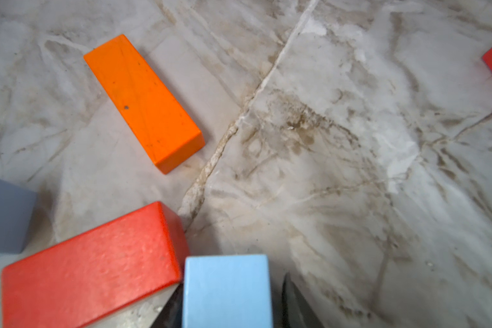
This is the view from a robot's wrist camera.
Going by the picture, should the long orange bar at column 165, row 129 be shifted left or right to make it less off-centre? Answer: right
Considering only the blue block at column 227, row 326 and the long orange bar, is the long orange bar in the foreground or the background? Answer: the background
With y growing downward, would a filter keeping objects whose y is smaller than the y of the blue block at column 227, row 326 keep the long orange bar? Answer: yes
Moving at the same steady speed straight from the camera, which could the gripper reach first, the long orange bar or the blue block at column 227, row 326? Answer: the blue block
